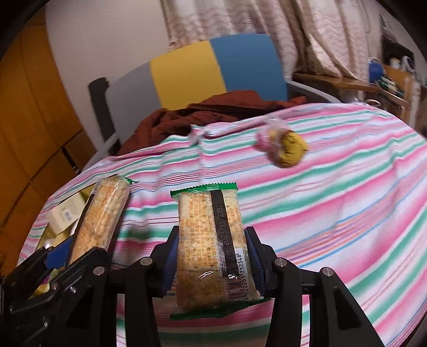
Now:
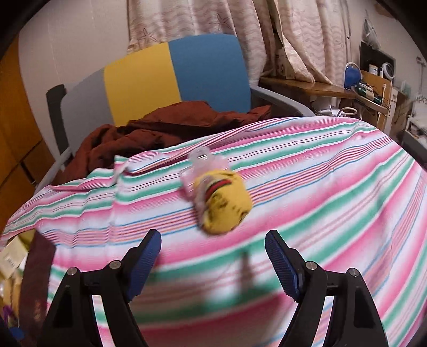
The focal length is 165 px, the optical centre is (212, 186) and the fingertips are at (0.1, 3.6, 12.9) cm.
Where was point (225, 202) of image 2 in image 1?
[295, 141]
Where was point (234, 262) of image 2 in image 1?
[300, 181]
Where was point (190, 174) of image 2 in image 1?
[265, 131]
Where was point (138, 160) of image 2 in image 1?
[214, 127]
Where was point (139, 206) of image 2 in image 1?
[223, 156]
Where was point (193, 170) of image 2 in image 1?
[265, 129]
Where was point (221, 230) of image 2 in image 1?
[290, 163]
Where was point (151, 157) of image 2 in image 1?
[224, 126]
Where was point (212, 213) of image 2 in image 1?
[286, 148]
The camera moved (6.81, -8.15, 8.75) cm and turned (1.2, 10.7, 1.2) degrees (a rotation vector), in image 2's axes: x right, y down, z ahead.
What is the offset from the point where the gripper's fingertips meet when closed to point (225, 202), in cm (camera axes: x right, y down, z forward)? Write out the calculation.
In image 1: (295, 141)
Lens distortion: too large to triangulate
Estimated depth ≈ 15.3 cm
Right of the camera = (x - centre x) × depth / focal length = (225 - 212) × 15.3 / 165 = 1.2 cm
Down from the camera = (y - centre y) × depth / focal length = (202 - 186) × 15.3 / 165 = 1.5 cm
From the fingertips = (right, down, depth) - fingertips = (1.2, 1.5, 15.3) - (0.1, 3.6, 12.9) = (1.1, -2.1, 2.4) cm
If I closed now, would that point be between the fingertips? no
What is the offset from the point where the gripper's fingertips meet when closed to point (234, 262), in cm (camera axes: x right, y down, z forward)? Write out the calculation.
In image 1: (300, 181)
Lens distortion: too large to triangulate
Estimated depth ≈ 15.0 cm
Right of the camera ≈ 2.2 cm
Down from the camera ≈ 7.5 cm
From the fingertips = (right, down, depth) - fingertips = (2.2, 7.5, 15.0) - (0.1, 3.6, 12.9) = (2.1, 3.9, 2.1) cm
If I closed now, would that point be between the fingertips? no
